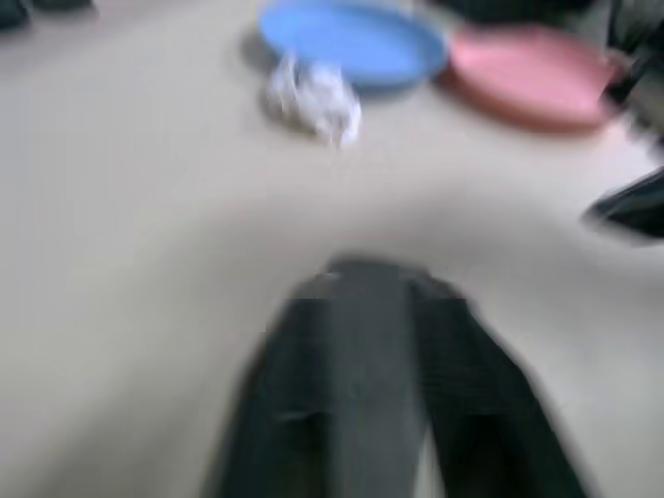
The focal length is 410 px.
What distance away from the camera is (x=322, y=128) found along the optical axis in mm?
317

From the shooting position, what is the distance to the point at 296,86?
0.320 metres

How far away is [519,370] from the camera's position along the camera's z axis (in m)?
0.068

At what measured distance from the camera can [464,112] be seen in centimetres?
37.4

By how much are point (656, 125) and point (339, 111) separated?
0.700ft

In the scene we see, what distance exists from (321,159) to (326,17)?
25.6 cm

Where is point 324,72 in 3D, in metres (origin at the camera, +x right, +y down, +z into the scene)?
(-0.006, -0.140, 0.318)

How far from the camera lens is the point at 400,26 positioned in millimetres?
459

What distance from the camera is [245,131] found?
12.58 inches

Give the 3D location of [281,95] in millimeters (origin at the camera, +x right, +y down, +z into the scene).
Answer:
(-39, -122, 321)

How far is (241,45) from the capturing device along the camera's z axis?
1.387 ft

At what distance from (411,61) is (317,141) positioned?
0.570ft

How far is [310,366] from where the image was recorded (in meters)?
0.068

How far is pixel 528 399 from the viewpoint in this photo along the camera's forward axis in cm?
6.3

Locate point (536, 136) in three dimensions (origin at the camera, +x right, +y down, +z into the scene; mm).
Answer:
(182, -101, 359)
